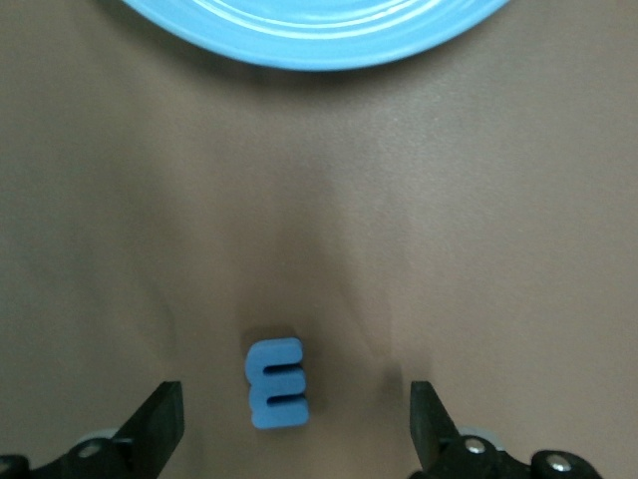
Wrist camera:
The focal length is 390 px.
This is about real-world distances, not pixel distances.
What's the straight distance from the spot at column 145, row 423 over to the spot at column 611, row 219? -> 190 mm
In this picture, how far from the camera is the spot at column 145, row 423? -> 119 mm
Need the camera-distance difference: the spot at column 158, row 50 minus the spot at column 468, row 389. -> -23 mm
